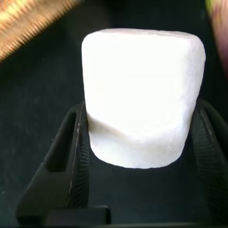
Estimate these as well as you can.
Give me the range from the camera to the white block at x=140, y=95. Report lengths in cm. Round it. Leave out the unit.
10
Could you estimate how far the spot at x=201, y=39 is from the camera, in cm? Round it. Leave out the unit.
17
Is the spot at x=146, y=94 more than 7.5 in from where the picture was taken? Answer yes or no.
No.
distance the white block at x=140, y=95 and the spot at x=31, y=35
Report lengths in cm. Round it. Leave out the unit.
13
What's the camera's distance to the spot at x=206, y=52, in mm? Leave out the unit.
178
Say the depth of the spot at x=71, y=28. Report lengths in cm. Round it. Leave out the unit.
18
